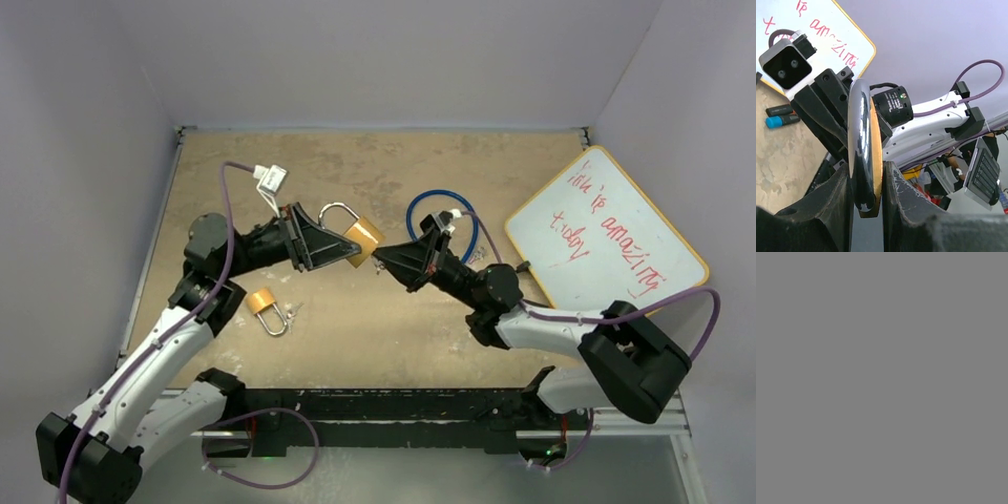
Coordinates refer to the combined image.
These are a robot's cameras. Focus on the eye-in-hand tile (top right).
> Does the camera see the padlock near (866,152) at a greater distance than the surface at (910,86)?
Nope
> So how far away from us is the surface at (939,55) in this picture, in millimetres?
I'd estimate 721 mm.
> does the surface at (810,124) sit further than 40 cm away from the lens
Nope
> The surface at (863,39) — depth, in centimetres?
Somewhere near 66.6 cm.
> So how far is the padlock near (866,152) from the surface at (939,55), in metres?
My estimate is 0.680 m.
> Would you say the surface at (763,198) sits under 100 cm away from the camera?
Yep
